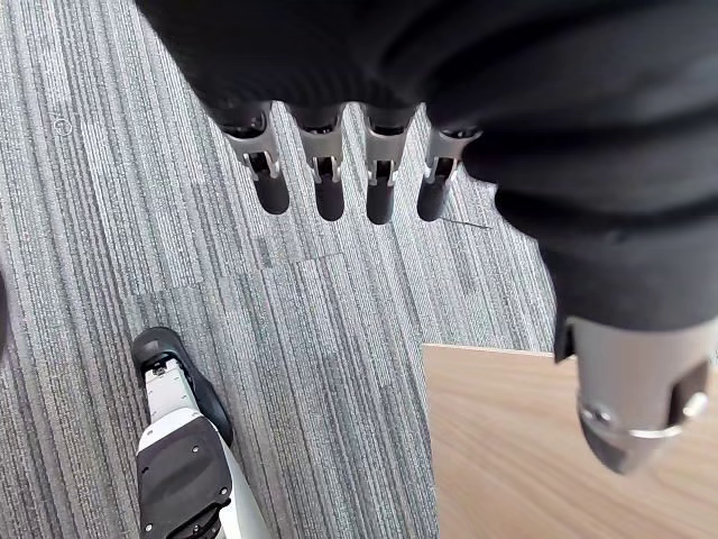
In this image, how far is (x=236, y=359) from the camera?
48.0cm

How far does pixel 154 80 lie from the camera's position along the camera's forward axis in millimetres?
494

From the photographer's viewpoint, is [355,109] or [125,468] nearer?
[125,468]

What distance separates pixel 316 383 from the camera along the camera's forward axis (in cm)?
51.2

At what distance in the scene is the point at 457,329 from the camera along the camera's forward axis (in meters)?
0.607

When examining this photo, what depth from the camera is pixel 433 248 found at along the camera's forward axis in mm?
613

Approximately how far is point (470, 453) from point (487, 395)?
0.086m

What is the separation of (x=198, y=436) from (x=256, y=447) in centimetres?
21.5

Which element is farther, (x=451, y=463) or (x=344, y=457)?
(x=344, y=457)

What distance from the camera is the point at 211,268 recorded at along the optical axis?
48.7cm

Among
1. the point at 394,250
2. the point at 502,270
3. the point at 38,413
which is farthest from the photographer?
the point at 502,270

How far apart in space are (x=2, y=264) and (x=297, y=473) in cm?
46.0

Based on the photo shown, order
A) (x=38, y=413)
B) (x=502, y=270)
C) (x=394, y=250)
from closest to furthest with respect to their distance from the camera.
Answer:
(x=38, y=413) < (x=394, y=250) < (x=502, y=270)

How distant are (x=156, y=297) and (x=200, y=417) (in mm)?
225

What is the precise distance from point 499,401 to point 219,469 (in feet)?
0.862

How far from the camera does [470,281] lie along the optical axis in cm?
63.1

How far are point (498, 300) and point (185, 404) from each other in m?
0.535

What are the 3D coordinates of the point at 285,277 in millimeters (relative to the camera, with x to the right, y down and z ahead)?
(-128, -2, 518)

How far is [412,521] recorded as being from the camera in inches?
21.01

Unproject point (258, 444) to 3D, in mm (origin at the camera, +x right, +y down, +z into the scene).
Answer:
(-155, 230, 474)

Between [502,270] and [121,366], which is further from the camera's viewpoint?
[502,270]

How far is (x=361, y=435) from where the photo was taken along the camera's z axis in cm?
52.4

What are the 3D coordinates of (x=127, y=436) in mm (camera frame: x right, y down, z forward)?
(-304, 197, 426)
